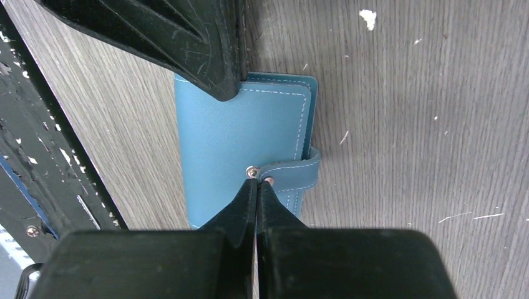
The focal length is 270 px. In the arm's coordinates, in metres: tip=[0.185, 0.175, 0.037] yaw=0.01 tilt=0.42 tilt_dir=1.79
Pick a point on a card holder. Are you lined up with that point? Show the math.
Card holder: pixel (245, 132)
Where the gripper would land: (260, 160)
Error right in the image ≈ -0.006 m
Error up in the image ≈ 0.029 m
Image right, in the arm's axes = (cos(yaw), sin(yaw)) = (cos(0.01), sin(0.01)) = (1.000, 0.010)
Image up, in the arm's axes = (-sin(yaw), cos(yaw)) = (-0.010, 1.000)
Move = error right × image right + error up × image up = -0.006 × (1.000, 0.010) + 0.029 × (-0.010, 1.000) = (-0.006, 0.029) m
Target = tip + move = (0.185, 0.175) + (-0.006, 0.029) = (0.179, 0.204) m
Length of the move = √((-0.006)² + 0.029²) = 0.030 m
Lined up (within 0.02 m)? 0.030 ≥ 0.02, so no
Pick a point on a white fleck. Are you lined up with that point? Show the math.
White fleck: pixel (366, 14)
Where the gripper would land: (260, 160)
Error right in the image ≈ 0.052 m
Error up in the image ≈ 0.085 m
Image right, in the arm's axes = (cos(yaw), sin(yaw)) = (cos(0.01), sin(0.01)) = (1.000, 0.010)
Image up, in the arm's axes = (-sin(yaw), cos(yaw)) = (-0.010, 1.000)
Move = error right × image right + error up × image up = 0.052 × (1.000, 0.010) + 0.085 × (-0.010, 1.000) = (0.051, 0.086) m
Target = tip + move = (0.185, 0.175) + (0.051, 0.086) = (0.236, 0.261) m
Length of the move = √(0.051² + 0.086²) = 0.100 m
Lined up (within 0.02 m)? 0.100 ≥ 0.02, so no
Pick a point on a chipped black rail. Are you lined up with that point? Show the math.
Chipped black rail: pixel (43, 152)
Where the gripper would land: (260, 160)
Error right in the image ≈ -0.158 m
Error up in the image ≈ -0.003 m
Image right, in the arm's axes = (cos(yaw), sin(yaw)) = (cos(0.01), sin(0.01)) = (1.000, 0.010)
Image up, in the arm's axes = (-sin(yaw), cos(yaw)) = (-0.010, 1.000)
Move = error right × image right + error up × image up = -0.158 × (1.000, 0.010) + (-0.003) × (-0.010, 1.000) = (-0.158, -0.005) m
Target = tip + move = (0.185, 0.175) + (-0.158, -0.005) = (0.027, 0.170) m
Length of the move = √((-0.158)² + (-0.005)²) = 0.158 m
Lined up (within 0.02 m)? 0.158 ≥ 0.02, so no
